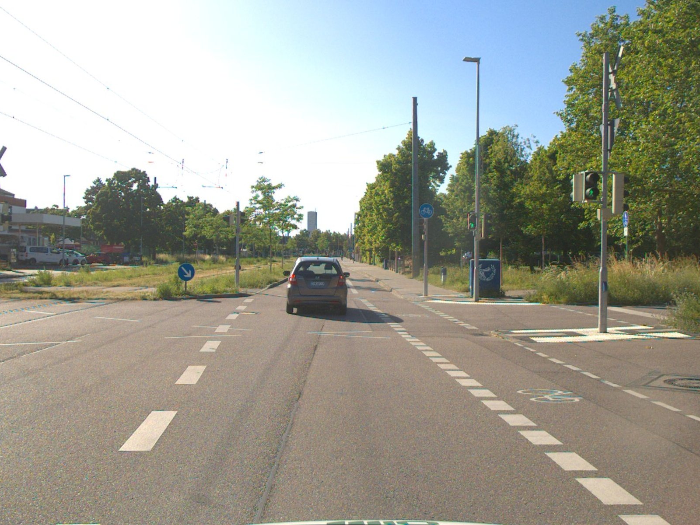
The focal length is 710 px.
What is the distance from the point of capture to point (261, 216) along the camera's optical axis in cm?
4474

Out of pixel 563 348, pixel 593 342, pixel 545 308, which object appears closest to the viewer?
pixel 563 348

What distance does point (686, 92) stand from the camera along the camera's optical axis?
110 feet

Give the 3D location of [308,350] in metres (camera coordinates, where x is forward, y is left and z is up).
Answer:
(11.94, 0.70, -1.41)

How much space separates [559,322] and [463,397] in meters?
10.1

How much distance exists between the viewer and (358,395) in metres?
7.99

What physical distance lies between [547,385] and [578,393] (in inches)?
22.5

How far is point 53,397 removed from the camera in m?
7.66

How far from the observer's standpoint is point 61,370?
380 inches

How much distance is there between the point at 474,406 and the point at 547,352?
483 centimetres

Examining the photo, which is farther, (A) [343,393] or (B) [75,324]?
(B) [75,324]

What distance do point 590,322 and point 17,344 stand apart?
40.9ft

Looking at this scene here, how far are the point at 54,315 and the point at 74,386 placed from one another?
1035cm

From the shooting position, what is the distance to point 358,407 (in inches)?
288

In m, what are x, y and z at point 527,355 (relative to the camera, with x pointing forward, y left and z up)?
(11.62, -2.91, -1.44)

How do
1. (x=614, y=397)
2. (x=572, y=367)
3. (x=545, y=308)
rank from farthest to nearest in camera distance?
(x=545, y=308), (x=572, y=367), (x=614, y=397)

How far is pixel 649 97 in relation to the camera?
3270cm

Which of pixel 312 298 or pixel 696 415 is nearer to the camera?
pixel 696 415

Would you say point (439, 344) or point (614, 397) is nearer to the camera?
point (614, 397)

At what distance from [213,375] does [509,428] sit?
13.9ft

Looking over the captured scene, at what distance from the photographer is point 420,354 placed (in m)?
11.5

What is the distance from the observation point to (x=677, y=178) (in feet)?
104

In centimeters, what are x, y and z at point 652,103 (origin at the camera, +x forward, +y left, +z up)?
(3551, -1521, 760)
